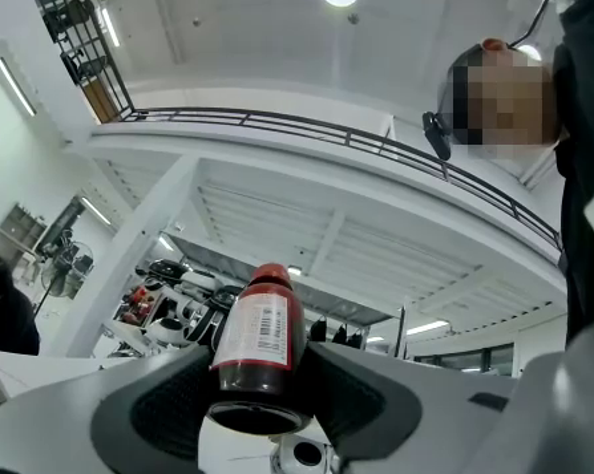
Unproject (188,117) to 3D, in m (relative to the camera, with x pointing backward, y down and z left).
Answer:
(-2.537, -1.880, 1.580)

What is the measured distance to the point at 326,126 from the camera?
7.950 ft

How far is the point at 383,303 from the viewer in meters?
3.681

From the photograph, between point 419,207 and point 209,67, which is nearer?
point 419,207

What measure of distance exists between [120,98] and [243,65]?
2408 mm

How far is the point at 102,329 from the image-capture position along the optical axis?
3.051ft

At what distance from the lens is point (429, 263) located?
7.638ft

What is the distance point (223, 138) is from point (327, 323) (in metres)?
2.026

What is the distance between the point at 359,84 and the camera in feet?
9.123

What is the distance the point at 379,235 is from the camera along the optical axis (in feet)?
7.371

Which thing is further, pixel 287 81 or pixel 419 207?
pixel 287 81

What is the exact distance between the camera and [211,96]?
11.443 ft

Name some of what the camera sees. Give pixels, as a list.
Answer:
- bottle (259, 325)

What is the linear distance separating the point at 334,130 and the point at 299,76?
143.2cm

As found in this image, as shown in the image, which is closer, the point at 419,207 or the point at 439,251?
the point at 419,207

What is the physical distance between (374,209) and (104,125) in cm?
386.1

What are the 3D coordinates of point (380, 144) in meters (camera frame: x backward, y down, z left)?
(-2.412, -1.162, -1.077)

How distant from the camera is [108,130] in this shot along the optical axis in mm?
1928
